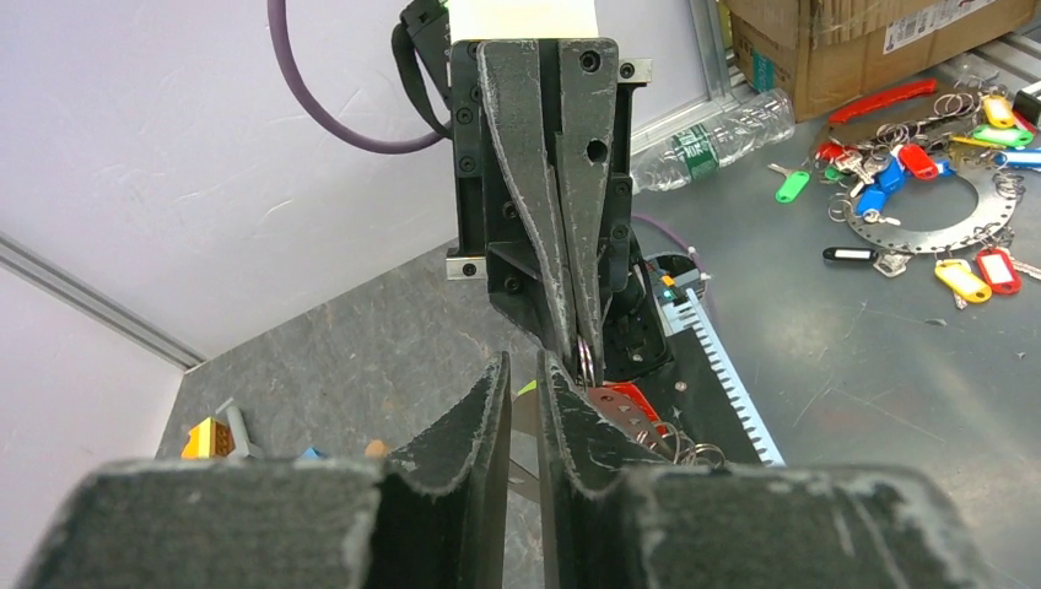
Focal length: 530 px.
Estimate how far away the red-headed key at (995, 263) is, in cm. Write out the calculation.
Real size: about 4.8 cm
Edges: (987, 247), (1010, 294)
Apparent size = sqrt((1010 - 987)^2 + (294 - 247)^2) = 52 px
Distance from the camera = focal length * real size / apparent size = 530 * 4.8 / 52 = 48.9 cm
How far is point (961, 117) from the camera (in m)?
0.556
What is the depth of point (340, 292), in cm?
93.1
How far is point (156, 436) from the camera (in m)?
0.863
